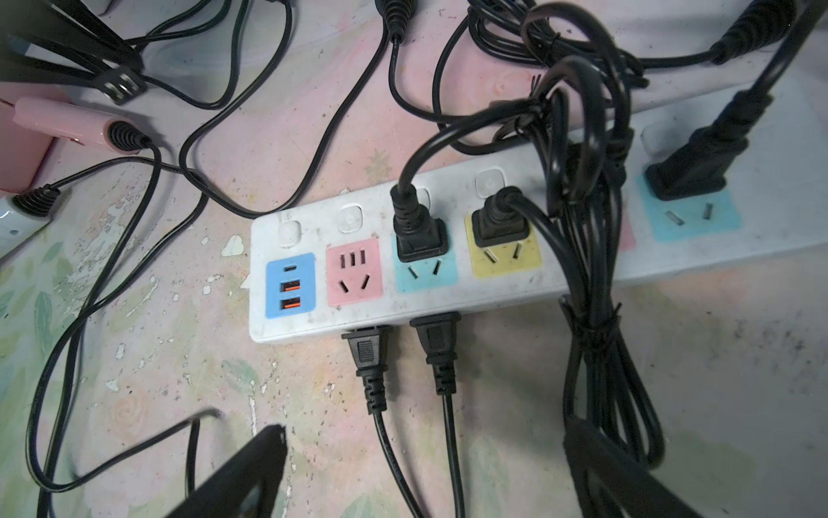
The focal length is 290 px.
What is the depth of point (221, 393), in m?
0.21
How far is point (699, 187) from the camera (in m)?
0.13
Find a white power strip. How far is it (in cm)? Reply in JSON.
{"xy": [332, 281], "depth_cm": 17.0}
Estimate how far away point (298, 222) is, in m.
0.18
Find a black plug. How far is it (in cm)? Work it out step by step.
Location: (421, 232)
Endpoints: (393, 224), (434, 218)
Apparent size = √((434 - 393)² + (224 - 218)²) = 41 px
Actual size ≈ 2.1 cm
Distance from the camera = focal length · actual size / apparent size = 290 · 2.1 / 41 = 14.9 cm
